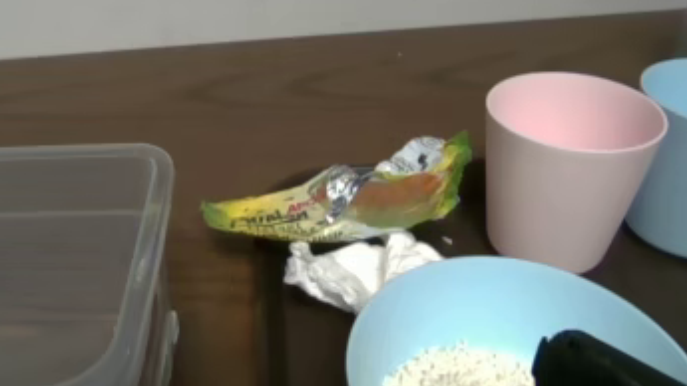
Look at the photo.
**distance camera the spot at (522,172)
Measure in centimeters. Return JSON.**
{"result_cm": 31.0}

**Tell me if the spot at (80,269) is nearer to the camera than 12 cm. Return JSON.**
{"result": false}

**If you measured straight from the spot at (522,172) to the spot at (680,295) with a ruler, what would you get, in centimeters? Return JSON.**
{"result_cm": 10.3}

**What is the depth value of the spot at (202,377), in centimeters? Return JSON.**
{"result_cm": 28.9}

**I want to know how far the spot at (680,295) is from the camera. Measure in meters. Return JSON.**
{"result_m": 0.344}

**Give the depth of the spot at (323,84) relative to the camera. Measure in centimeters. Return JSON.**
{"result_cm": 53.0}

